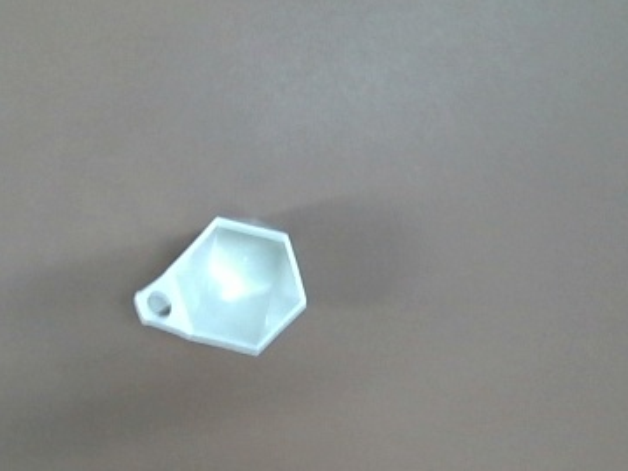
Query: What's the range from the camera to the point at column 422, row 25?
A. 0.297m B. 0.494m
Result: B
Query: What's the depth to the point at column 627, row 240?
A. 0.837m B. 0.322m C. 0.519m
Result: C
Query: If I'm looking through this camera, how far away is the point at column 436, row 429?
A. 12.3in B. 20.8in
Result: B
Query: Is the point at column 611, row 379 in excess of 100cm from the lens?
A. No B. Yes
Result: A
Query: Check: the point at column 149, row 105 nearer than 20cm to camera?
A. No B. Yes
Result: A
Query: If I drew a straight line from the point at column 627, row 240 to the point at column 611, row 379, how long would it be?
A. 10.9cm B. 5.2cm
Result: A
